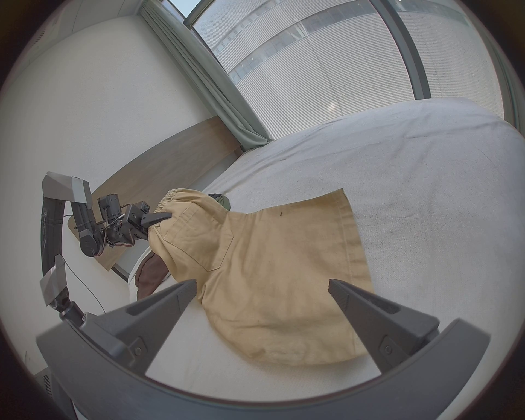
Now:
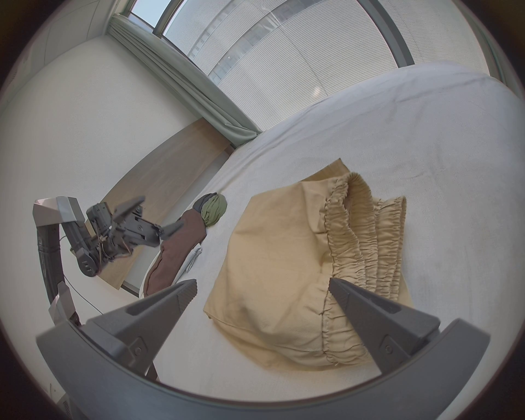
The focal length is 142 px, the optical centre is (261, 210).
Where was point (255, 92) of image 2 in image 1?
[273, 100]
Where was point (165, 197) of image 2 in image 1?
[169, 188]
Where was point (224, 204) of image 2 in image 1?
[227, 207]
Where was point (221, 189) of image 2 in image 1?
[226, 191]
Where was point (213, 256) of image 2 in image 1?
hidden
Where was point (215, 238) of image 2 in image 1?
hidden
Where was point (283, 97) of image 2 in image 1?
[298, 109]
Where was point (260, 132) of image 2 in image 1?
[271, 140]
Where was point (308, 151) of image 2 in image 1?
[314, 172]
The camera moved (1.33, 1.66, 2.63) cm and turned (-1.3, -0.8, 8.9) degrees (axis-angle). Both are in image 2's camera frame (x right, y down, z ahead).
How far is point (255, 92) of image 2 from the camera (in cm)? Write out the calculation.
Match in image 1: (273, 100)
Lens distortion: too large to triangulate
Depth ≈ 96.4 cm
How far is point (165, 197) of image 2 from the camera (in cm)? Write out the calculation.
Match in image 1: (169, 188)
Lens distortion: too large to triangulate
Depth ≈ 84.8 cm
